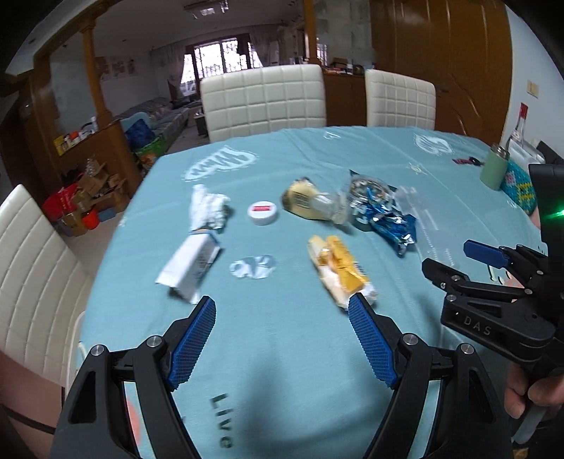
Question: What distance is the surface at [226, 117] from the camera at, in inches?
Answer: I'd say 23.3 inches.

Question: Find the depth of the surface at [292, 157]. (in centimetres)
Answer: Close to 42.4 centimetres.

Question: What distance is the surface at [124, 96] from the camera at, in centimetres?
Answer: I'd say 249.8 centimetres.

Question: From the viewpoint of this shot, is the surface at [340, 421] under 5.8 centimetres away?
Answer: No

